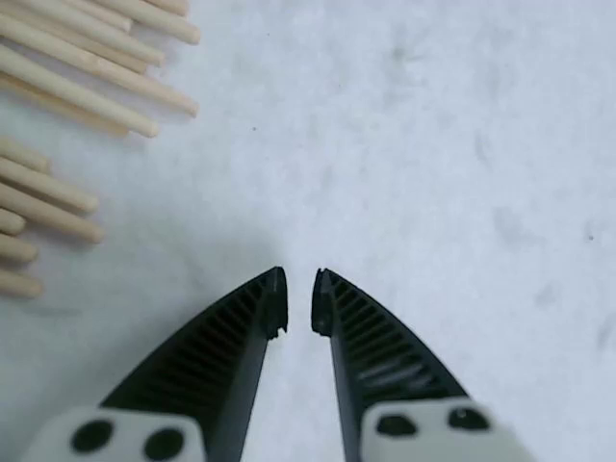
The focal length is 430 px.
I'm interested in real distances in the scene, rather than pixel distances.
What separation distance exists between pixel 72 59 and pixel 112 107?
0.059ft

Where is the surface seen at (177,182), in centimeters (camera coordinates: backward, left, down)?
(-15.1, 4.9, -1.7)

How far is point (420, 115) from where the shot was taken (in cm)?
18.6

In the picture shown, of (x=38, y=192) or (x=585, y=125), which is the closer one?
(x=38, y=192)

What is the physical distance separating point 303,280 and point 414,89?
0.310 feet

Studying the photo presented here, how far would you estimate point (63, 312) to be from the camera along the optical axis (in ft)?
0.454

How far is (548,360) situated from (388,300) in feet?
0.299

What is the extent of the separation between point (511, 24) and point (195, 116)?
5.95 inches

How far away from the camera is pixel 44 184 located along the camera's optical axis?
0.130 metres

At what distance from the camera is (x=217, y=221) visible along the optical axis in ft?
0.508

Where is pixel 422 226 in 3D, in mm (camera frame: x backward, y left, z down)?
(-184, -44, -2)

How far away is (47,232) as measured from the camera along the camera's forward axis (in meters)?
0.137

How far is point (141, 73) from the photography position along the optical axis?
0.138 metres

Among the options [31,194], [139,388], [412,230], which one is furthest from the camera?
[412,230]

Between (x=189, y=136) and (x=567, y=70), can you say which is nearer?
(x=189, y=136)

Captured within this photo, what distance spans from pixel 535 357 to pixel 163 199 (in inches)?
7.02

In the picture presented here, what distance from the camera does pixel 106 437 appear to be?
0.246ft

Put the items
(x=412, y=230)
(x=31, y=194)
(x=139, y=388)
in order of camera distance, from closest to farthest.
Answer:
(x=139, y=388) → (x=31, y=194) → (x=412, y=230)

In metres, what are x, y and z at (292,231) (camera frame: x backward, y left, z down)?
(-0.165, 0.010, 0.000)

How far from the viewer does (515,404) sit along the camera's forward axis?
0.650ft

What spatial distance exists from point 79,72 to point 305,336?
0.387ft

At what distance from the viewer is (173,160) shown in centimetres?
15.1

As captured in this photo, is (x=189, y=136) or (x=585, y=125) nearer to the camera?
(x=189, y=136)
